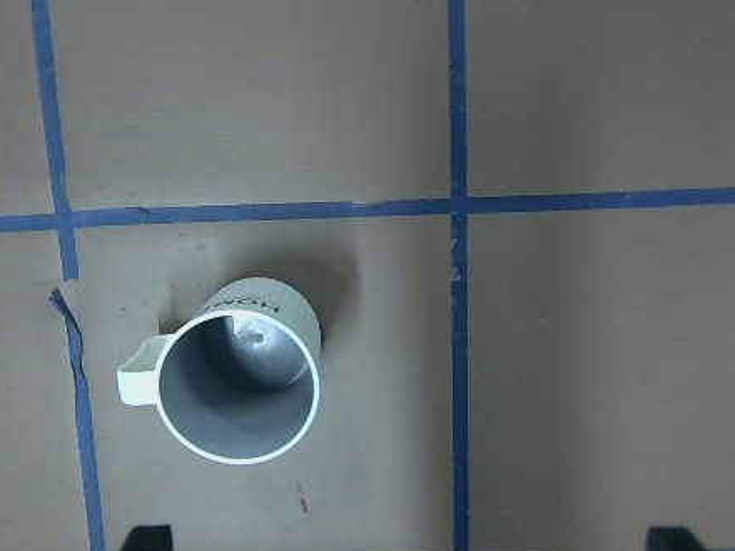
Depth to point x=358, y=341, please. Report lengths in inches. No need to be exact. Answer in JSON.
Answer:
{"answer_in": 18}
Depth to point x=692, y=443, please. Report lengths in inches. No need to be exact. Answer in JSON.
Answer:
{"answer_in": 19}
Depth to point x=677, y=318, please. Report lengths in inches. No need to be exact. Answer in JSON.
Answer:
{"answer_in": 18}
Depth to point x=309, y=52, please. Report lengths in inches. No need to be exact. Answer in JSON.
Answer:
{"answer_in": 17}
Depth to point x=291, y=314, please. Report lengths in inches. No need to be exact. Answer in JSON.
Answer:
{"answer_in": 16}
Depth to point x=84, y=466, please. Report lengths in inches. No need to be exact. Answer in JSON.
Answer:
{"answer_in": 19}
